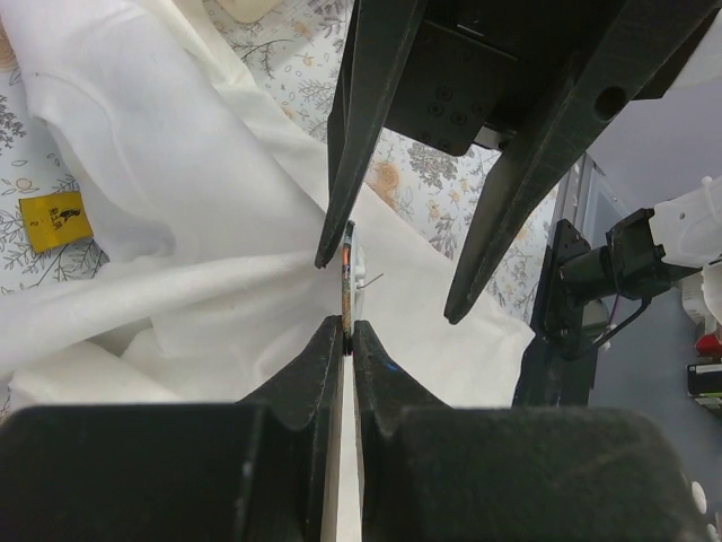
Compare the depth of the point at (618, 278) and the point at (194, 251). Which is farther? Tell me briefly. The point at (618, 278) lies farther out.
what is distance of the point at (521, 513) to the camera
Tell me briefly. Around 0.029 m.
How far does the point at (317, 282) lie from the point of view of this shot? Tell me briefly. 0.216 m, roughly.
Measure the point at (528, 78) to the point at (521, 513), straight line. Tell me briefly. That's roughly 0.166 m.
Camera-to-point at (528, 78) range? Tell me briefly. It's about 0.160 m away.
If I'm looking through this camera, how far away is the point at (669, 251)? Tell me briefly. Around 0.450 m.
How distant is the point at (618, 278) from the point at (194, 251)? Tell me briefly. approx 0.473 m
